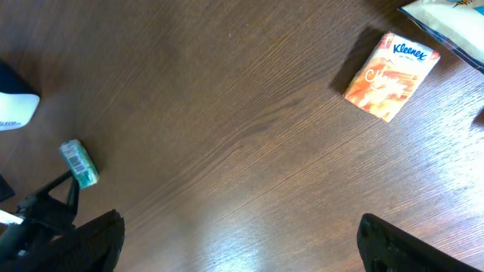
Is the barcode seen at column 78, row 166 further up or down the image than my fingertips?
The barcode seen at column 78, row 166 is further up in the image.
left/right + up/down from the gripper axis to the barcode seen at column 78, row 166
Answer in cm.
You'd move 26.5 centimetres left and 14.0 centimetres down.
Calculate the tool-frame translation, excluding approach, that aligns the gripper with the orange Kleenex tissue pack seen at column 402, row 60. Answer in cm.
You'd move 15.4 centimetres right and 4.0 centimetres up.
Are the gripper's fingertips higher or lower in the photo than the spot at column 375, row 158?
In the photo, the gripper's fingertips appear lower than the spot at column 375, row 158.
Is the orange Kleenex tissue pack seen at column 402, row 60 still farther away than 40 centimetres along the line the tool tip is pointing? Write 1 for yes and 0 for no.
0
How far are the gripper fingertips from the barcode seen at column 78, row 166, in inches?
The barcode seen at column 78, row 166 is 15.8 inches away.
